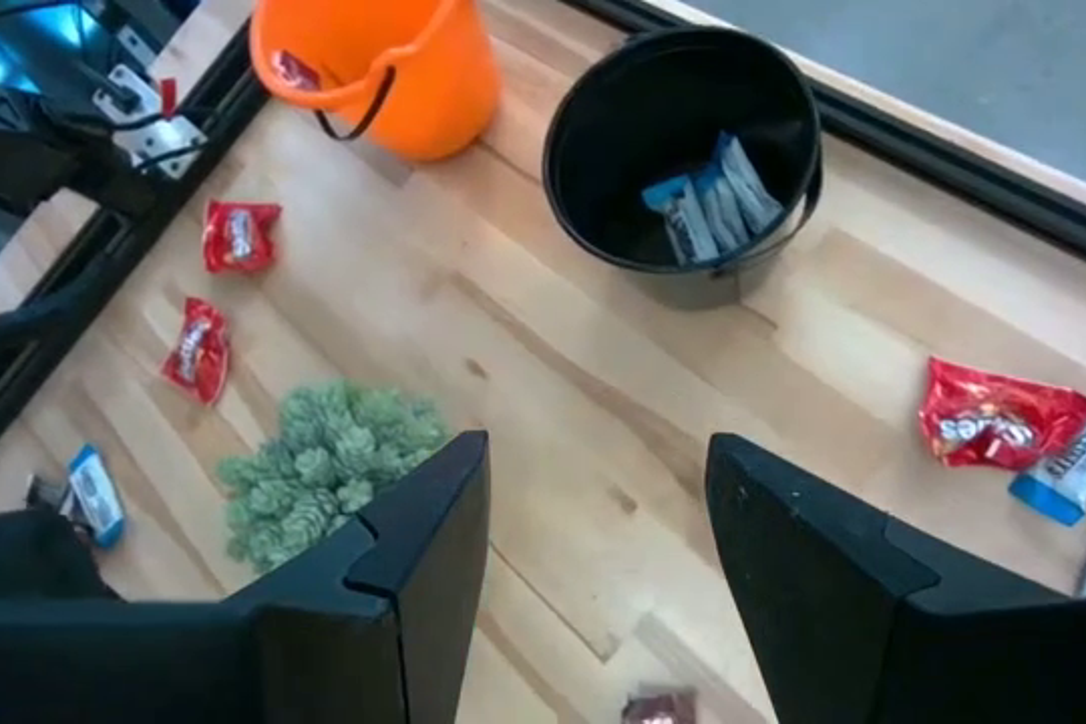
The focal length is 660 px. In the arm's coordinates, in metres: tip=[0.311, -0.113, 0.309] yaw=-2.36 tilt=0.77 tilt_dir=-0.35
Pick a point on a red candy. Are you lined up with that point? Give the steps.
Red candy: at (996, 419)
Spot straight below the gripper: (773, 544)
Gap right in the image ≈ 0.122 m
Gap up in the image ≈ 0.062 m
Image right, in the arm's axes = (cos(yaw), sin(yaw)) = (cos(-2.36), sin(-2.36)) = (-0.710, -0.704)
Image up, in the arm's axes = (-sin(yaw), cos(yaw)) = (0.704, -0.710)
Move = gap right · image right + gap up · image up = 0.122 · (-0.710, -0.704) + 0.062 · (0.704, -0.710) = (-0.043, -0.130) m
New position = tip + move = (0.311, -0.113) + (-0.043, -0.130) = (0.268, -0.243) m
Length of the move = √((-0.043)² + (-0.130)²) = 0.137 m
Lined up (within 0.02 m)? 0.137 ≥ 0.02, so no
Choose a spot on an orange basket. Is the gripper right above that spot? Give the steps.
Orange basket: at (389, 61)
Spot straight below the gripper: (773, 544)
Gap right in the image ≈ -0.181 m
Gap up in the image ≈ 0.277 m
Image right, in the arm's axes = (cos(yaw), sin(yaw)) = (cos(-2.36), sin(-2.36)) = (-0.710, -0.704)
Image up, in the arm's axes = (-sin(yaw), cos(yaw)) = (0.704, -0.710)
Move = gap right · image right + gap up · image up = -0.181 · (-0.710, -0.704) + 0.277 · (0.704, -0.710) = (0.324, -0.069) m
New position = tip + move = (0.311, -0.113) + (0.324, -0.069) = (0.635, -0.182) m
Length of the move = √(0.324² + (-0.069)²) = 0.331 m
Lined up (within 0.02 m)? 0.331 ≥ 0.02, so no
